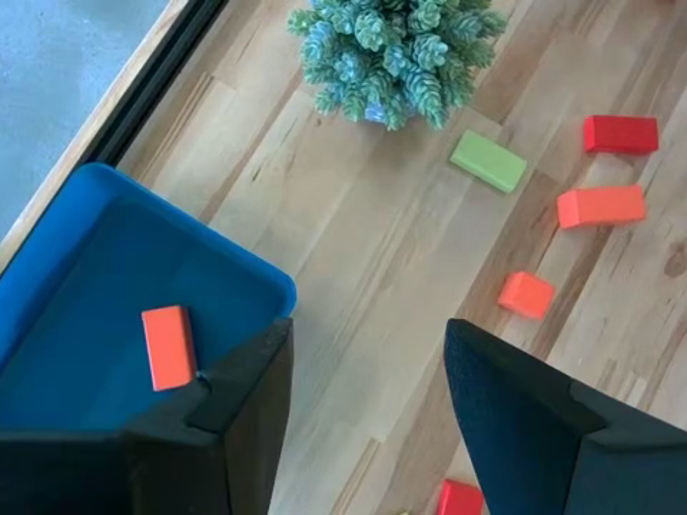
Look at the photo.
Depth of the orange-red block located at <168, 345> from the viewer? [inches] 13.8
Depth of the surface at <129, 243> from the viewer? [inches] 15.3
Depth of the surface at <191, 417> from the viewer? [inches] 2.4
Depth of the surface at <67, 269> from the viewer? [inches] 14.9
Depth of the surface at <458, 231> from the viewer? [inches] 16.3
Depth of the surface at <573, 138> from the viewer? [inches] 17.0
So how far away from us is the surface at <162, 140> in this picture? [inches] 15.9
